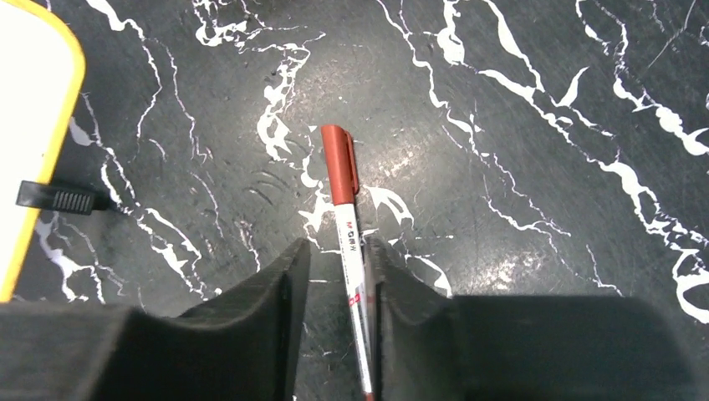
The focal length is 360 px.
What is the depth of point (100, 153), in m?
0.216
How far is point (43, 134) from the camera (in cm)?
18.1
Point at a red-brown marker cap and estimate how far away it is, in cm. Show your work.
Location: (335, 137)
Endpoints: (335, 125), (347, 203)
Size in pixels = √((347 - 335)² + (203 - 125)²) = 79 px
Real size ≈ 4.1 cm
Depth = focal length · real size / size in pixels = 360 · 4.1 / 79 = 18.7 cm
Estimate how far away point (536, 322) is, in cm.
3.3
